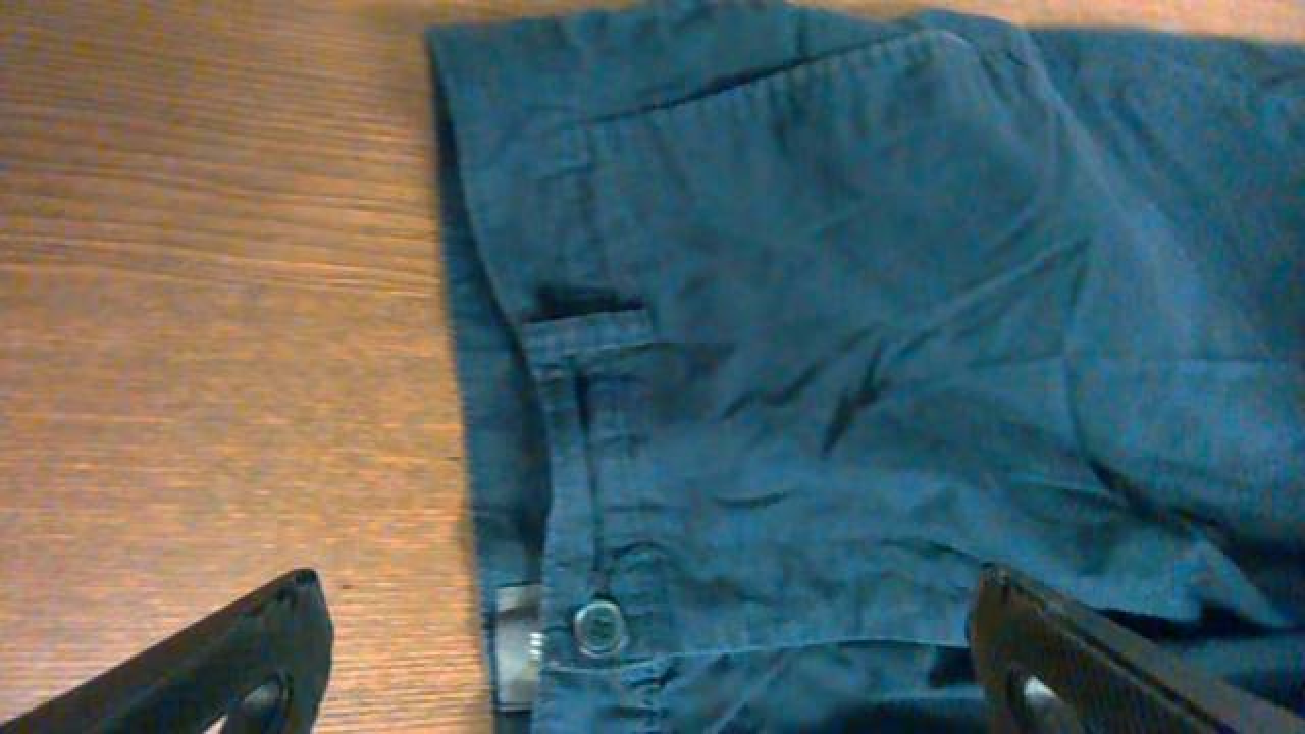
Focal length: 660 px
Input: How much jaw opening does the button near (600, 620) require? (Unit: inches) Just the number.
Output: 0.7
